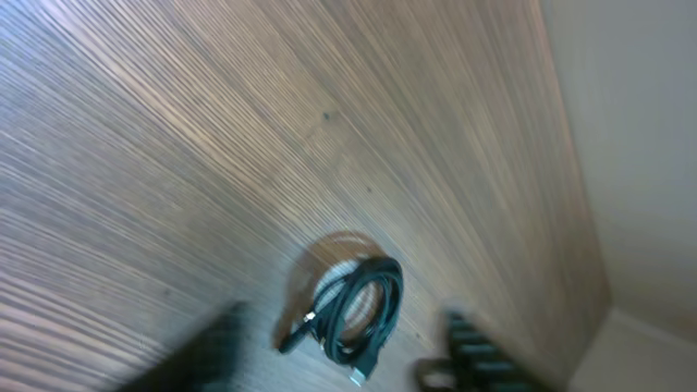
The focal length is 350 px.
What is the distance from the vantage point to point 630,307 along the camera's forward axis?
843 millimetres

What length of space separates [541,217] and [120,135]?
555 mm

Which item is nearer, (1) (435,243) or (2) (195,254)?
(2) (195,254)

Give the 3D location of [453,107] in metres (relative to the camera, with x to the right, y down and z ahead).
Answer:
(0.109, -0.094, 0.370)

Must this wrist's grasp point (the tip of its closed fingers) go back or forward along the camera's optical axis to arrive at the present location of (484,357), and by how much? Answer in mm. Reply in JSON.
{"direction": "back", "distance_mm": 29}

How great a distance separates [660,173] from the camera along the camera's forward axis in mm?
490

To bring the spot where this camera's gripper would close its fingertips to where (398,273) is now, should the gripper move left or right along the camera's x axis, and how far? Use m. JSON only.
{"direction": "right", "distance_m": 0.051}

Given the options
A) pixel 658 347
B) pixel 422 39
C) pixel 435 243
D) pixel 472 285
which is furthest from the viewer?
pixel 658 347

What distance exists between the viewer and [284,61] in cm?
25.7

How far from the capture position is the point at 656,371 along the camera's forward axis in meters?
0.783

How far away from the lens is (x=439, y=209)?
400mm

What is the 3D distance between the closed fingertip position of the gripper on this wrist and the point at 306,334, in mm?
257

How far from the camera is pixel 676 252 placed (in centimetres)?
59.3

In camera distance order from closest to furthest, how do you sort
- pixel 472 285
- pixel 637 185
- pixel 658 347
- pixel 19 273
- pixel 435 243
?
1. pixel 19 273
2. pixel 435 243
3. pixel 472 285
4. pixel 637 185
5. pixel 658 347

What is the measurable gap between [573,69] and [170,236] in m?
0.499

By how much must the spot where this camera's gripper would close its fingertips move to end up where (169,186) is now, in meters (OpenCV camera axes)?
(-0.119, -0.041, 0.139)

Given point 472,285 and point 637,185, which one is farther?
point 637,185

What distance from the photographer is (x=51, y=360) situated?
0.221 m

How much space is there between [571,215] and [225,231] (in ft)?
1.928

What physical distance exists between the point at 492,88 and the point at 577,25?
0.409ft

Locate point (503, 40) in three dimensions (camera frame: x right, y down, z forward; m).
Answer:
(0.171, -0.173, 0.388)

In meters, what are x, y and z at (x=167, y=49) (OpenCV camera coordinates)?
(-0.111, -0.090, 0.214)

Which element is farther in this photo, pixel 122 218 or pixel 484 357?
pixel 122 218

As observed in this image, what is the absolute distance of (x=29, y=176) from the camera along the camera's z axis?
19.2 centimetres

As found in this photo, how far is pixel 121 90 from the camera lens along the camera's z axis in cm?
20.6

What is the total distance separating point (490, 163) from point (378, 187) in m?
0.176

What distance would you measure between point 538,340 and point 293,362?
547 millimetres
